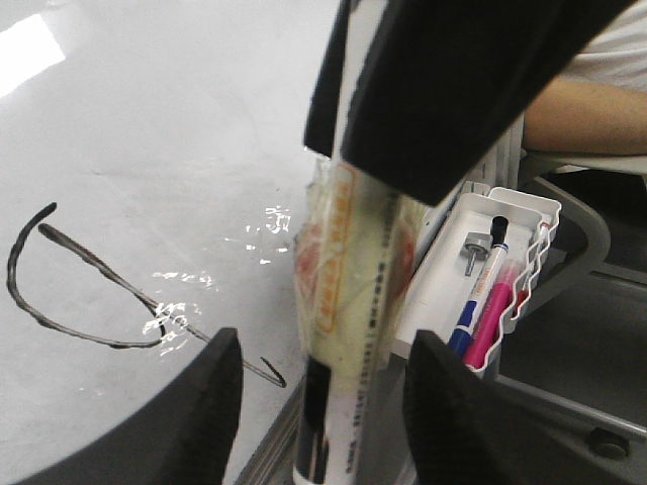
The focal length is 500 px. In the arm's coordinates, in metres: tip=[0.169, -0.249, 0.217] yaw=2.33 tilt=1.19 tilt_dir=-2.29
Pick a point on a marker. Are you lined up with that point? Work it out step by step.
Marker: at (461, 335)
Where the gripper would land if it went straight down: (322, 364)
Offset right in the picture ≈ 0.067 m
Offset up in the picture ≈ 0.181 m
Picture right, in the arm's axes = (cos(yaw), sin(yaw)) = (cos(2.33), sin(2.33)) = (-0.688, 0.725)
Picture up, in the arm's axes = (-sin(yaw), cos(yaw)) = (-0.725, -0.688)
Move = offset right * picture right + offset up * picture up = 0.067 * (-0.688, 0.725) + 0.181 * (-0.725, -0.688) = (-0.177, -0.076) m
Goal = tip + move = (0.169, -0.249) + (-0.177, -0.076) = (-0.008, -0.325) m
Length of the move = sqrt((-0.177)^2 + (-0.076)^2) = 0.193 m
Lined up (within 0.02 m)? 0.193 >= 0.02, so no
